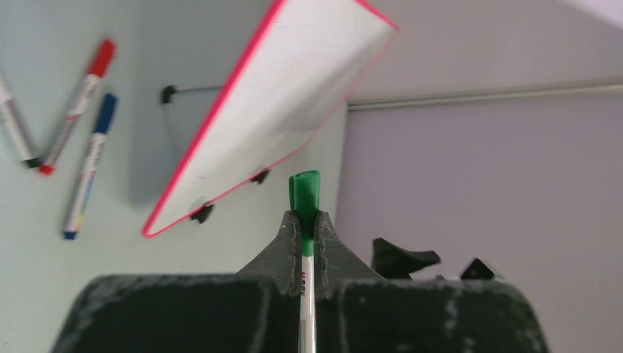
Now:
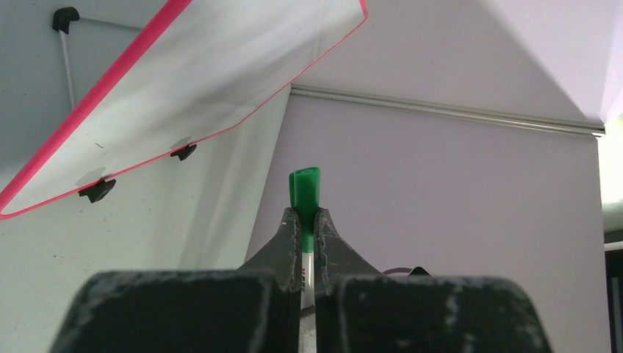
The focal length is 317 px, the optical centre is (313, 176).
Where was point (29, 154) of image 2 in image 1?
[158, 192]
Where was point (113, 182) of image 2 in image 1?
[212, 206]
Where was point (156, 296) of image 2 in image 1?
on the gripper
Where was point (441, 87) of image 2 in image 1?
[498, 72]
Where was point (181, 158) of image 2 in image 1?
[260, 182]
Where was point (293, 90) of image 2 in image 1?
[351, 106]
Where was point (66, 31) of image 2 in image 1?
[170, 102]
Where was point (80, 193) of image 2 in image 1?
[191, 217]
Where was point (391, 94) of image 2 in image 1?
[448, 91]
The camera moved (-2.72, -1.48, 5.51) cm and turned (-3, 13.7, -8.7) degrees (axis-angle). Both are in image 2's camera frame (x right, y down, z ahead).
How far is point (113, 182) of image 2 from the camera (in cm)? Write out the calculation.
Match in image 1: (212, 206)
Lens distortion: small
Without the rotation = (212, 206) rotated by (3, -13.7, 8.7) degrees = (118, 168)
Disparity in y = 168 - 182 = -14 px
Pixels from centre = 168 - 176 = -8 px
Depth = (focal length * move down - pixels from centre * move ahead) / disparity = (317 * (-1.48) - (-8) * 5.51) / (-14) = (-469.16 - (-44.08)) / (-14) = -425.08 / (-14) = 30.4 cm
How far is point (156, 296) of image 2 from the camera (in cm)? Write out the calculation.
Match in image 1: it moves with the camera, so can't triangulate
Estimated depth: about 3.3 cm
